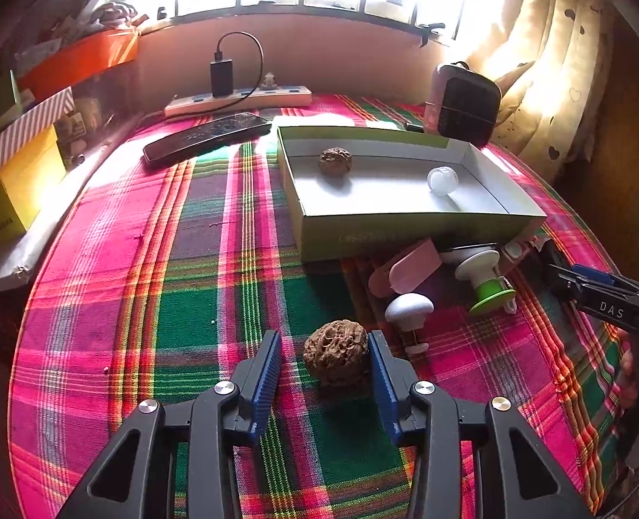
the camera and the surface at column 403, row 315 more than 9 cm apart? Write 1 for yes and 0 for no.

1

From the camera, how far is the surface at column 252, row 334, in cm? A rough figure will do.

13 cm

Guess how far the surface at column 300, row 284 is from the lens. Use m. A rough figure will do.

0.15 m

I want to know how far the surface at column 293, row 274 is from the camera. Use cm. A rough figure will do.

16 cm

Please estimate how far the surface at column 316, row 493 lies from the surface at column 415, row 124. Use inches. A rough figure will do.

20 in

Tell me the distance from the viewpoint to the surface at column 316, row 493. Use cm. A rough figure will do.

8 cm

